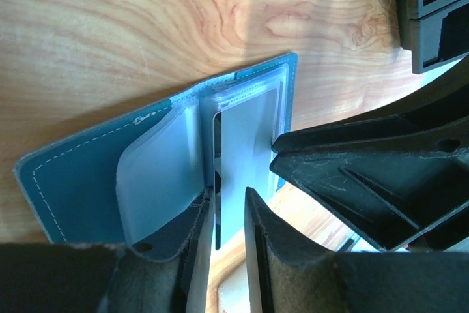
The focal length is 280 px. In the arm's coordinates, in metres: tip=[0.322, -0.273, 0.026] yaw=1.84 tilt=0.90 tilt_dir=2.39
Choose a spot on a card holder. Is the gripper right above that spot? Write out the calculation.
Card holder: at (71, 175)
Where the gripper would land: (223, 189)
Gap right in the picture ≈ -0.068 m
Gap up in the picture ≈ 0.033 m
Picture right, in the arm's axes = (cos(yaw), sin(yaw)) = (cos(1.84), sin(1.84)) = (-0.266, 0.964)
Picture up, in the arm's axes = (-sin(yaw), cos(yaw)) = (-0.964, -0.266)
Move = gap right * picture right + gap up * picture up = -0.068 * (-0.266, 0.964) + 0.033 * (-0.964, -0.266) = (-0.014, -0.074) m
New position = tip + move = (0.322, -0.273) + (-0.014, -0.074) = (0.308, -0.347) m
Length of the move = sqrt((-0.014)^2 + (-0.074)^2) = 0.075 m
Lined up (within 0.02 m)? 0.075 >= 0.02, so no
